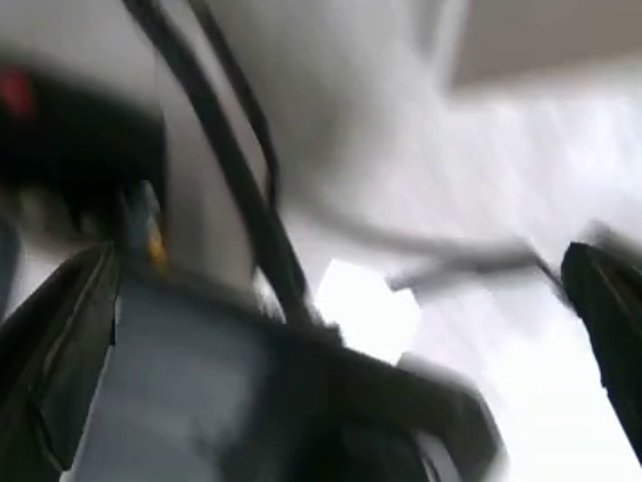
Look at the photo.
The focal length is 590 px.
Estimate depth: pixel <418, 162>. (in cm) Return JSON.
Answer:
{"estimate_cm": 78.7}
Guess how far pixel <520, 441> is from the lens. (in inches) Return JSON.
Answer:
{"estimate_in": 34.2}
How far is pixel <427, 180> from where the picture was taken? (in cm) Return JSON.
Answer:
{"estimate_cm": 79.2}
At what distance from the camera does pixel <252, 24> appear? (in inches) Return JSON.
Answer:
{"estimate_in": 29.1}
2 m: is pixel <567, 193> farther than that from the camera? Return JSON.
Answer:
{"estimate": false}
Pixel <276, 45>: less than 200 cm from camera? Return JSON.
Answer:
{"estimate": true}
